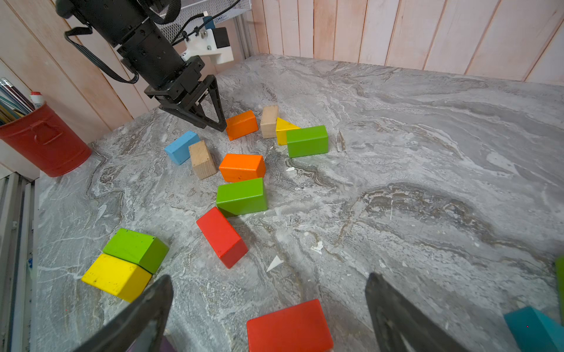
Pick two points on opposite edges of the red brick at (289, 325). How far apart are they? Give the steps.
Actual size ≈ 6.1 cm
Opposite edges: (246, 325), (328, 325)
Size in pixels = 328 − 246 = 82 px
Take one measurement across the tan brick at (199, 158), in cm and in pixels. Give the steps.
Actual size ≈ 6.1 cm
Opposite edges: (193, 144), (208, 176)
Size in pixels = √((208 − 193)² + (176 − 144)²) = 35 px
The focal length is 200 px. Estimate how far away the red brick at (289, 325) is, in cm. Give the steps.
Distance from the camera = focal length × actual size ÷ size in pixels = 200 × 6.1 ÷ 82 = 14.9 cm
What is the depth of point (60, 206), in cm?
34.4
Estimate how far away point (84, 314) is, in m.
0.211
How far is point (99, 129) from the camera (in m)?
0.547
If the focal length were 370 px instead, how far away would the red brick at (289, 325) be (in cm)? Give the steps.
Distance from the camera = focal length × actual size ÷ size in pixels = 370 × 6.1 ÷ 82 = 27.5 cm
